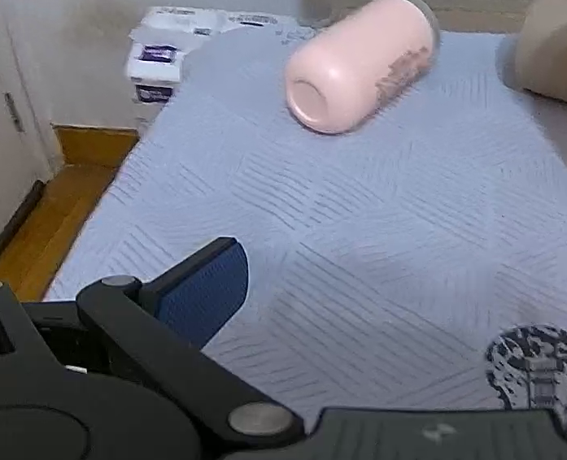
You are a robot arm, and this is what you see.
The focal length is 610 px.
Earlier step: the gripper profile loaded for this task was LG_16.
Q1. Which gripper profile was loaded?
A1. The gripper profile loaded was LG_16.

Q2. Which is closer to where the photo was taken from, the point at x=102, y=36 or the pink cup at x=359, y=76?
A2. pink cup at x=359, y=76

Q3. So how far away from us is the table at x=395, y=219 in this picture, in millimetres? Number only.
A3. 326

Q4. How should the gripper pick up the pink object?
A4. Close the jaws gently across its rounded sides so it doesn't roll away.

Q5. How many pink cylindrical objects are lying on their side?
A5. Just one

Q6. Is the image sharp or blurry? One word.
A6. Blurry

